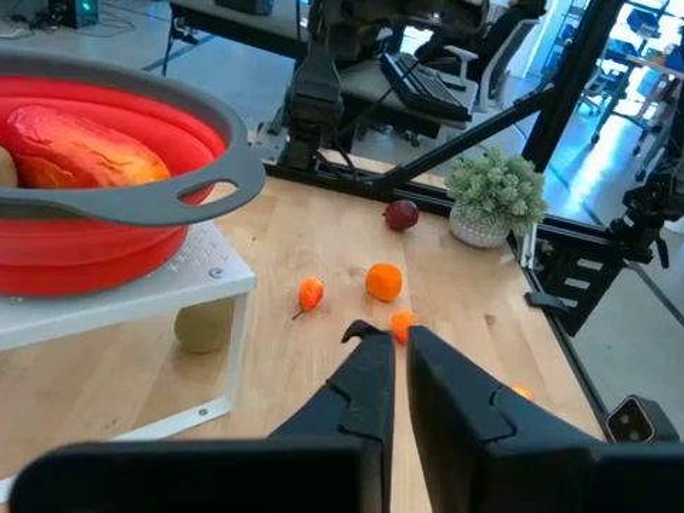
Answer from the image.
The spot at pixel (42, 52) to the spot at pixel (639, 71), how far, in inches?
about 229.7 in
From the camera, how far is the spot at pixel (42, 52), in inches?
about 12.1 in
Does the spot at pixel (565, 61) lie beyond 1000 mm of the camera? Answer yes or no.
no
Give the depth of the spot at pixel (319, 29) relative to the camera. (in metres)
about 0.535 m
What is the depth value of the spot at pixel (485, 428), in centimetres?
about 6.1 cm
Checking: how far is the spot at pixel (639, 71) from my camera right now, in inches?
about 186.8 in
